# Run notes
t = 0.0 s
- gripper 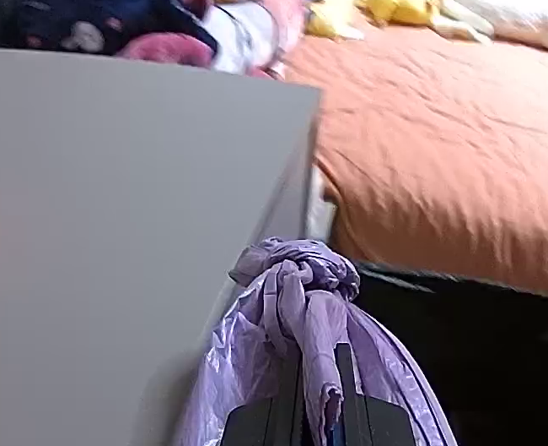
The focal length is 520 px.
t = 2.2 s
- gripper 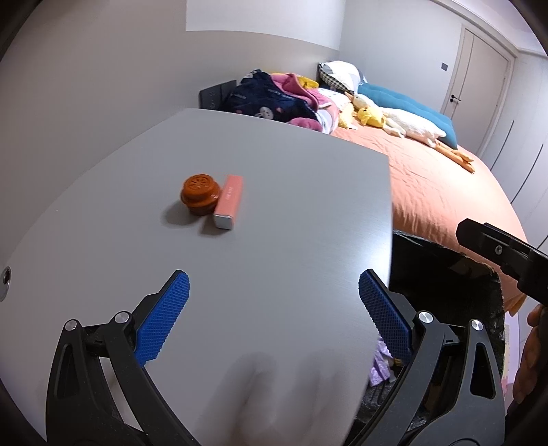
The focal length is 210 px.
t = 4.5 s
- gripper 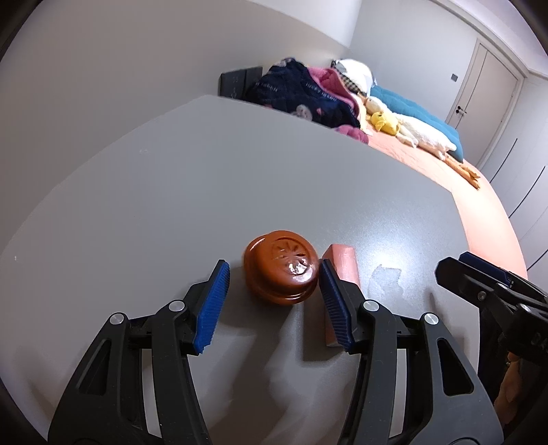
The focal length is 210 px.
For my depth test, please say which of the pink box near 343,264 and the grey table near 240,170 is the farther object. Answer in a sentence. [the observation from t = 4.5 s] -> The grey table sits farther back.
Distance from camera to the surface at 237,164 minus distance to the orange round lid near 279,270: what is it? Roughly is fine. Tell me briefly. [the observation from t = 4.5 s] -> Roughly 0.11 m farther from the camera.
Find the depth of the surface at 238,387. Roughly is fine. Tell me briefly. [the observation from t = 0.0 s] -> 0.13 m, roughly.
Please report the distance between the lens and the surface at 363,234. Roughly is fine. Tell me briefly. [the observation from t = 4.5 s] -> Around 0.18 m.
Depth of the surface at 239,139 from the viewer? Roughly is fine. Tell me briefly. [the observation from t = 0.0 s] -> Roughly 0.37 m from the viewpoint.
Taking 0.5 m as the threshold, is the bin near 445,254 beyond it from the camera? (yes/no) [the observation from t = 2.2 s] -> No.
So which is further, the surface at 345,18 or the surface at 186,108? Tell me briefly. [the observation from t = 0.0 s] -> Looks like the surface at 345,18.
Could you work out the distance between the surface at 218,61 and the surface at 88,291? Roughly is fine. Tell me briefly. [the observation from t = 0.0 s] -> Best guess: 0.55 m.
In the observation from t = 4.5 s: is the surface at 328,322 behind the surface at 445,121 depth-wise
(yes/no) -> No.
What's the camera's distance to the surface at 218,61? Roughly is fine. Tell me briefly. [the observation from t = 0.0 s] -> Close to 0.73 m.
